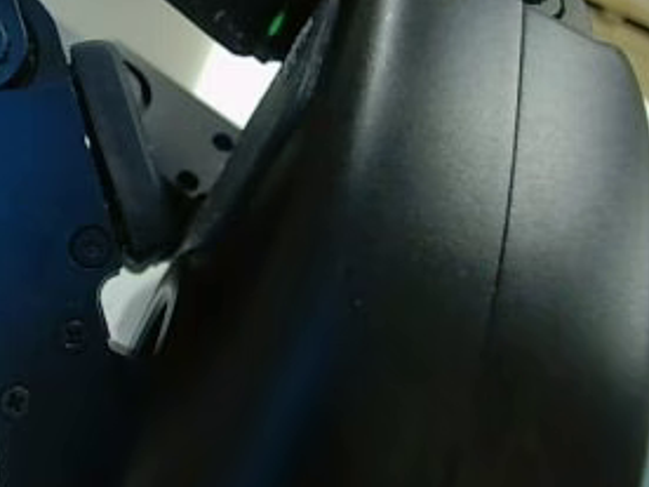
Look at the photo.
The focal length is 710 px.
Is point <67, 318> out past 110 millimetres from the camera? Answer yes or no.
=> No.
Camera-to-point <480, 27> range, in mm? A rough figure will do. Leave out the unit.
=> 73
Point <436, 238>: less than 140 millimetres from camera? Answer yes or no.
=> Yes.
